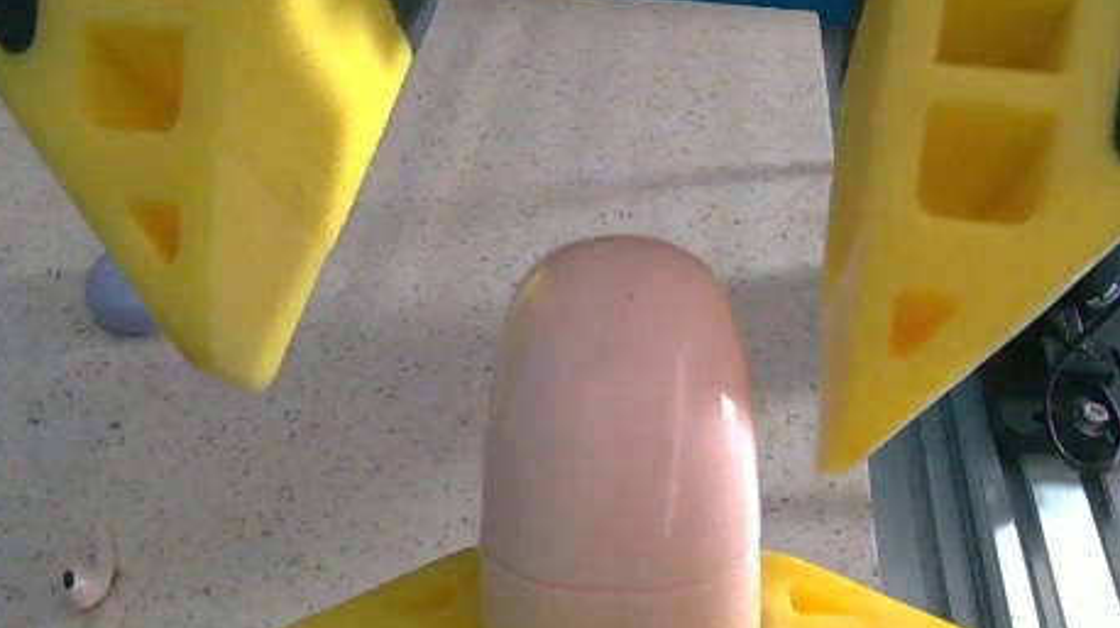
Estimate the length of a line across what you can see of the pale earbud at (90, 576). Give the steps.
Physical size ≈ 2.4 cm
Edges: (72, 603), (114, 543)
Size in pixels = √((114 - 72)² + (603 - 543)²) = 73 px
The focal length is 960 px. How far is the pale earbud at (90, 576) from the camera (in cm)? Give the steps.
Depth = focal length × physical size / size in pixels = 960 × 2.4 / 73 = 31.6 cm
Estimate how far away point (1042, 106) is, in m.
0.078
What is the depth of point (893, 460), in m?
0.380
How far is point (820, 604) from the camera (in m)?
0.075
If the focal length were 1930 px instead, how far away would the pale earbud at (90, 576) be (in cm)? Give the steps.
Depth = focal length × physical size / size in pixels = 1930 × 2.4 / 73 = 63.5 cm
